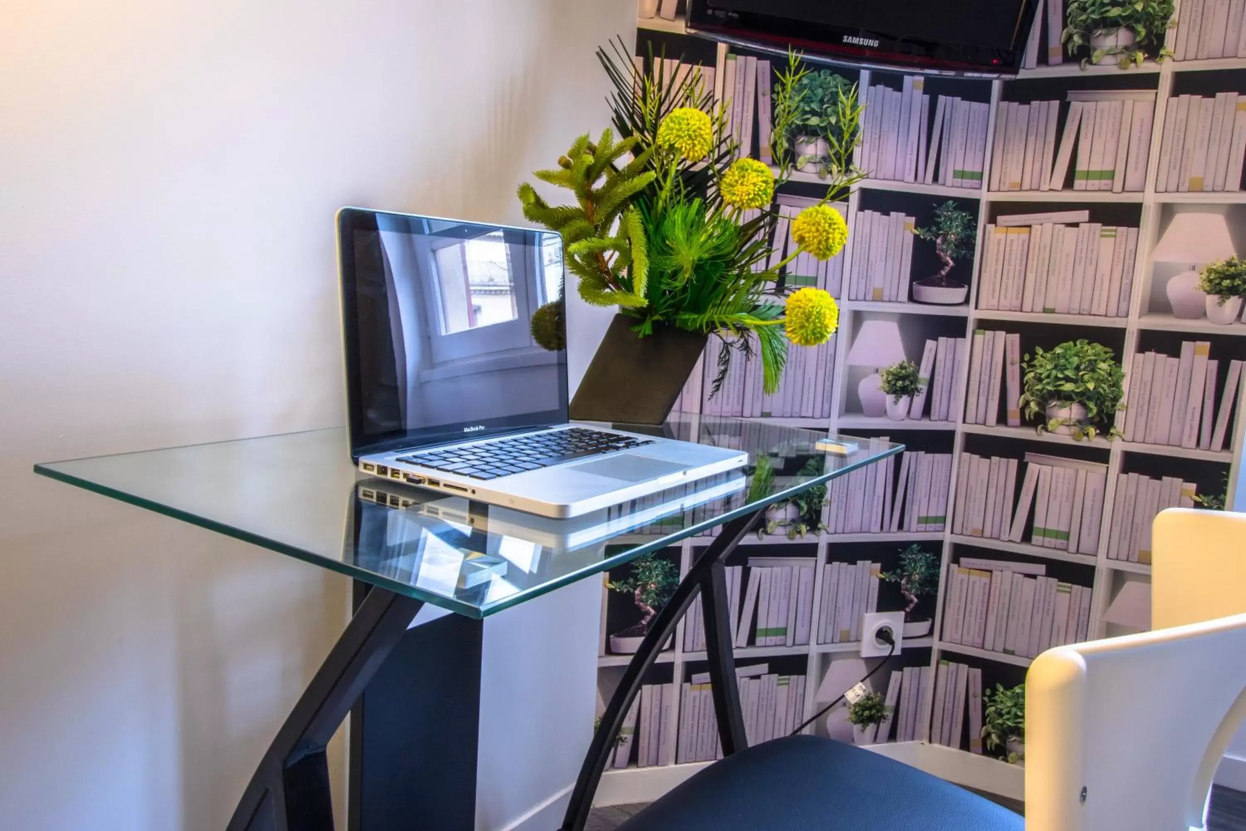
[request] Length of the macbook pro laptop, in centimeters? Just the number.
[reply] 35
[request] For my lab report, what is the width of the flower arrangement at column 695, row 217, in centimeters? Just the number.
[reply] 34
[request] Which of the two, the black power cable or the flower arrangement at column 695, row 217, is further from the camera?
[reply] black power cable
[request] Camera distance of the macbook pro laptop, in centimeters? Just the number.
[reply] 120
